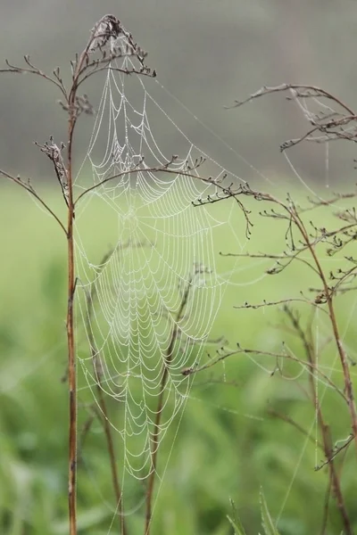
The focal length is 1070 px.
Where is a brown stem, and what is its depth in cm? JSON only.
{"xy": [103, 404], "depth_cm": 90.2}
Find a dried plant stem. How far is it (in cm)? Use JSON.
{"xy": [320, 421], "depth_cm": 89.2}
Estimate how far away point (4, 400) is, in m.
1.243
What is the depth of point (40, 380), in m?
1.246
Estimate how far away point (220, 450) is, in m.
1.121
